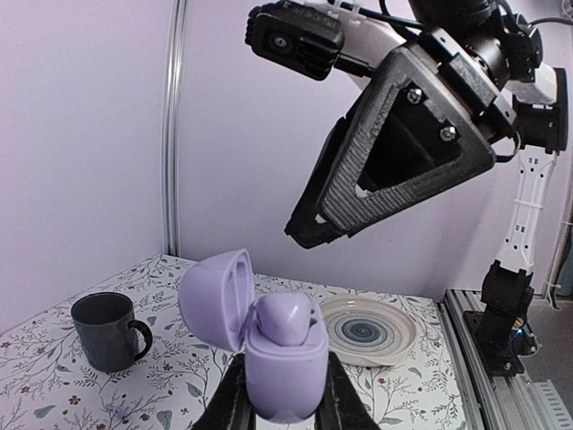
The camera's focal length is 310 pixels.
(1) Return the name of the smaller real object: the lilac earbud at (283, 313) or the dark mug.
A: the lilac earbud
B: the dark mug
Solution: A: the lilac earbud
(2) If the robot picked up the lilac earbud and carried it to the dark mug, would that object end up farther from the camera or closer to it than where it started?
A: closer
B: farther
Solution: B: farther
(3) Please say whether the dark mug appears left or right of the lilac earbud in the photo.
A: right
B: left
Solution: B: left
